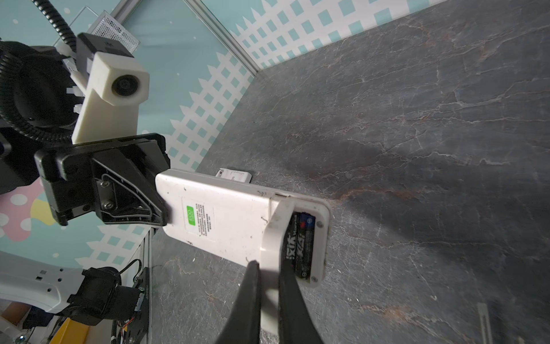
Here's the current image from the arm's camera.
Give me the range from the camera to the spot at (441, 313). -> Around 14.0cm.
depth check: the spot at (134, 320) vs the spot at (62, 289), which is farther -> The spot at (134, 320).
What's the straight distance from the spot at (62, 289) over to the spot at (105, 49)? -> Around 46.0cm.
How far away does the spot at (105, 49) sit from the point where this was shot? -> Around 14.8cm.
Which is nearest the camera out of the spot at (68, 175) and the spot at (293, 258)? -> The spot at (293, 258).
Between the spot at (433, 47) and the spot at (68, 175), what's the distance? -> Around 41.8cm.
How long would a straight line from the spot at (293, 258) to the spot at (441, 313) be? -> Around 12.4cm.
